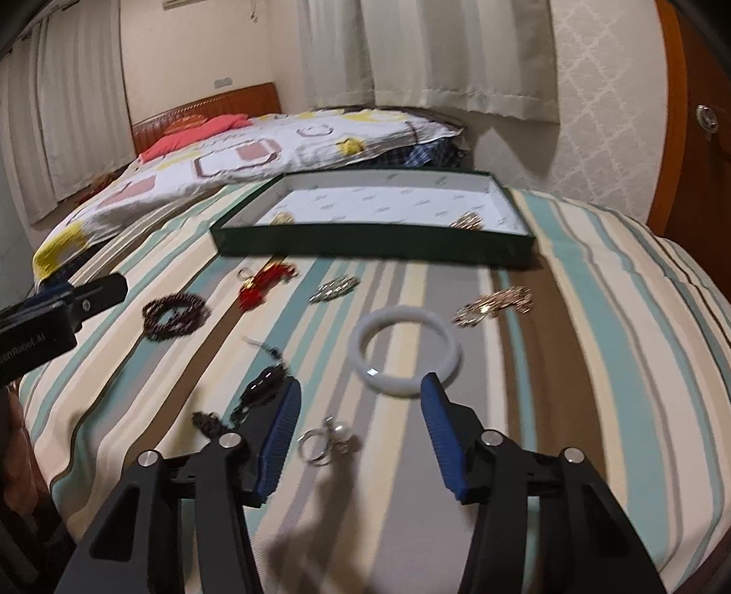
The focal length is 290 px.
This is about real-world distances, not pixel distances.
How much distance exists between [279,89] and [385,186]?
2.606 metres

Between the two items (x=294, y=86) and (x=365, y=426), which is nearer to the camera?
(x=365, y=426)

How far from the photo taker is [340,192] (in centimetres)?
42.1

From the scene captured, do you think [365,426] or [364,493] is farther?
[365,426]

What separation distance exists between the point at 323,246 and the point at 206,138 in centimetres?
208.8

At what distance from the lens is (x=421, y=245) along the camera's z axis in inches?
9.89

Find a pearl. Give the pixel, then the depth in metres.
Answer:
[327, 442], 0.137 metres

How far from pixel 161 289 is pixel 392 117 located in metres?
0.998

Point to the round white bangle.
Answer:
(405, 349)

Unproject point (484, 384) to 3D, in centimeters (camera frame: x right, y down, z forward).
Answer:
(7.1, 5.1, 15.8)

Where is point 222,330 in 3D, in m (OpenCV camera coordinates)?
(-0.111, 0.025, 0.207)

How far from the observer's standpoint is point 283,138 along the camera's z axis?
80.7 cm

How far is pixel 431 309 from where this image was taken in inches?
8.33

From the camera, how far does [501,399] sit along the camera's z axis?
0.485 ft

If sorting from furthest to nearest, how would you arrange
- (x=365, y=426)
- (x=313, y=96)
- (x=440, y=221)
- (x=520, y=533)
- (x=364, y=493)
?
(x=313, y=96)
(x=440, y=221)
(x=365, y=426)
(x=364, y=493)
(x=520, y=533)

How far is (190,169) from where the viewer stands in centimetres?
66.6

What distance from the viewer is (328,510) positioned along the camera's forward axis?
10.8 centimetres

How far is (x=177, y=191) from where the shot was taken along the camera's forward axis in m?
0.585

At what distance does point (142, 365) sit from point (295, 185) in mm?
363
